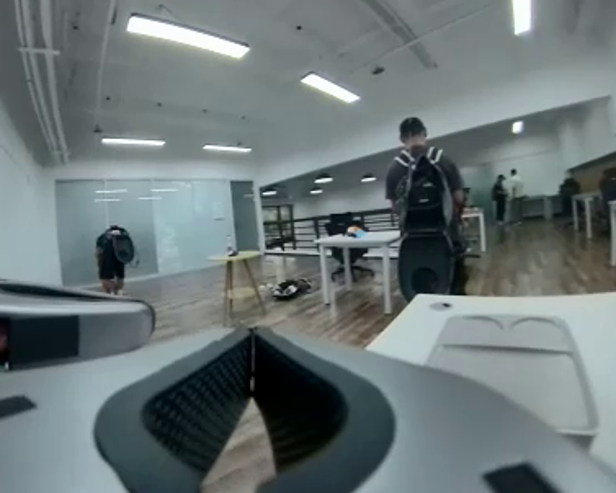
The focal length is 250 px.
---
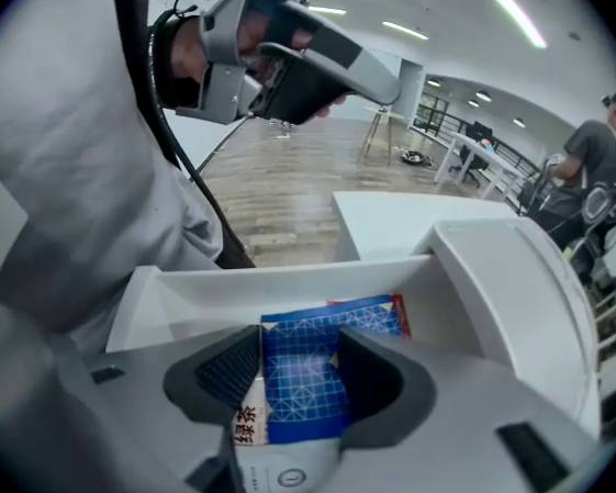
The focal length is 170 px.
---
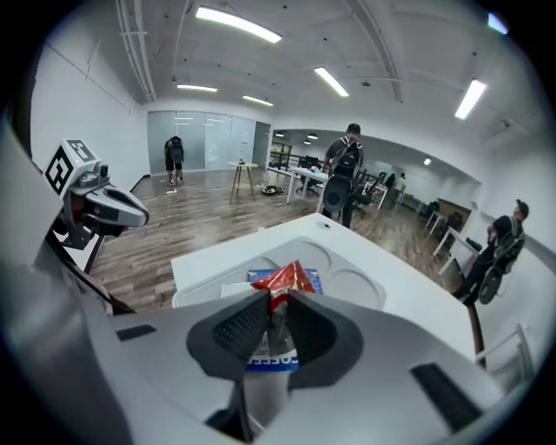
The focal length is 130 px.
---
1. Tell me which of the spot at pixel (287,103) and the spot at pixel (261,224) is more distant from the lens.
the spot at pixel (287,103)
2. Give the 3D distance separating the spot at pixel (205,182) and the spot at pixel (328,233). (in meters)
3.95 m
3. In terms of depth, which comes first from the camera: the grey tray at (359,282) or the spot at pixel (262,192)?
the grey tray at (359,282)
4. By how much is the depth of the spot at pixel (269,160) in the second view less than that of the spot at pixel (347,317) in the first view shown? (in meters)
0.44 m
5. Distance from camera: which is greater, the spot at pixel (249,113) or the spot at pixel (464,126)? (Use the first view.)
the spot at pixel (249,113)
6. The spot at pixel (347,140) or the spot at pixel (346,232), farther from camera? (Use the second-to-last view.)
the spot at pixel (347,140)
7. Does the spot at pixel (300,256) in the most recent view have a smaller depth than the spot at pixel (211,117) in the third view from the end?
yes
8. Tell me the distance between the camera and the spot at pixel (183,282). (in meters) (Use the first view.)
4.44 m
